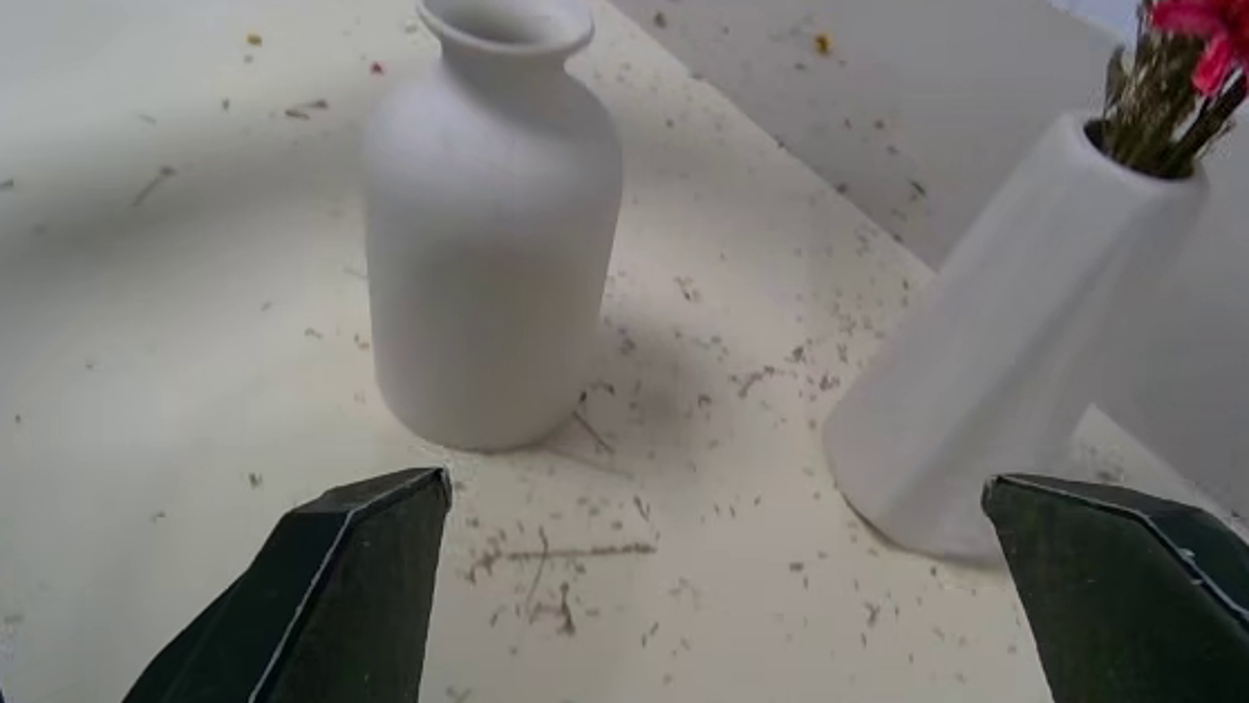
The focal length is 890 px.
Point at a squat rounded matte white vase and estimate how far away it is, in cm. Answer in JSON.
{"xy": [491, 153], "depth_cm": 22.6}
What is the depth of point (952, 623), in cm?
29.5
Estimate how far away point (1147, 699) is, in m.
0.076
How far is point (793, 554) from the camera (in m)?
0.301
